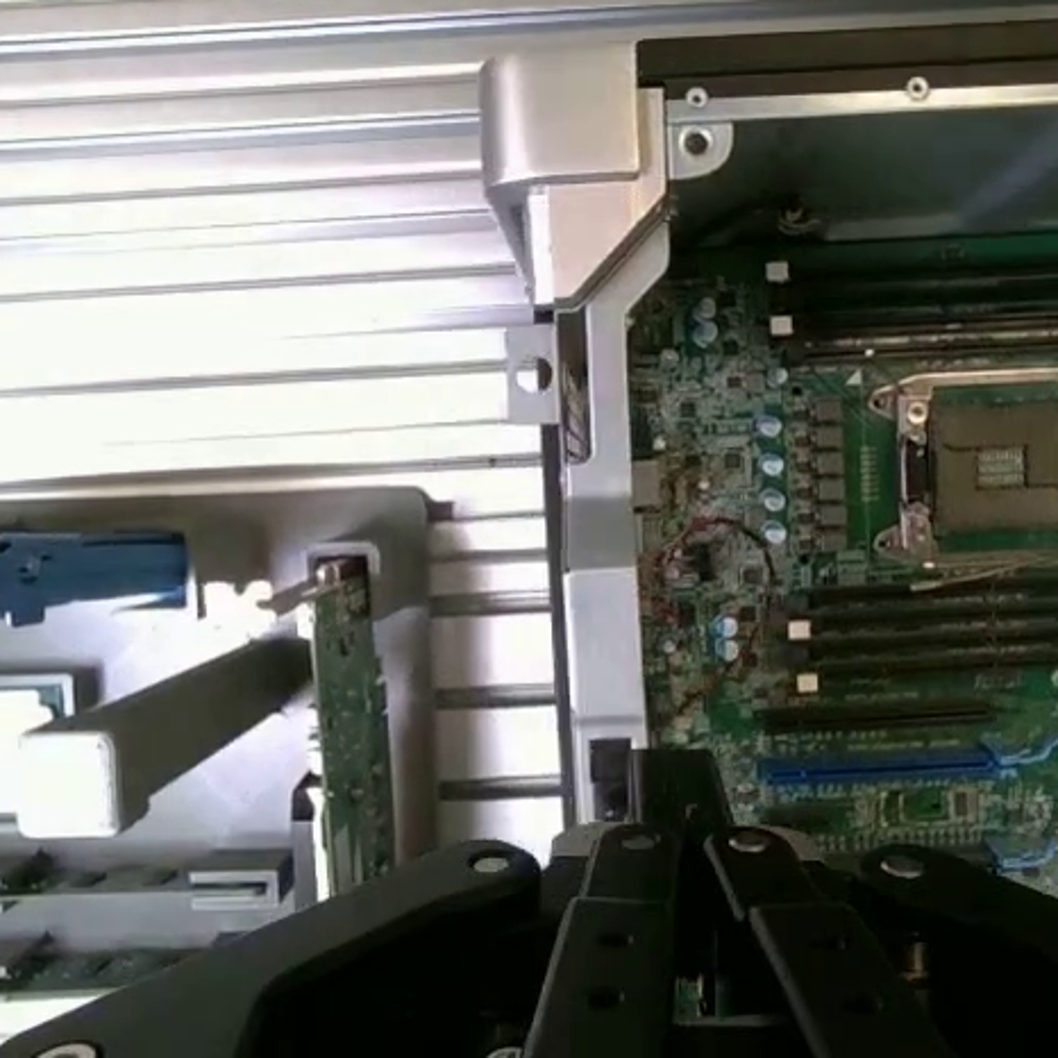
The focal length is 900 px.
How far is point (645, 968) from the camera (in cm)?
8.0
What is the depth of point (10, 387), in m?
0.377
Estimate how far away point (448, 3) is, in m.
0.362
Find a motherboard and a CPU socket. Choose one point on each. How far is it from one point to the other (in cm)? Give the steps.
Motherboard: pixel (981, 496), depth: about 35.2 cm
CPU socket: pixel (1002, 450), depth: about 35.1 cm
Gap across the image: about 2.0 cm
Depth gap = 35.2 - 35.1 = 0.1 cm
Total distance = sqrt(gap across the image^2 + depth gap^2) = sqrt(2.0^2 + 0.1^2) = 2.0 cm
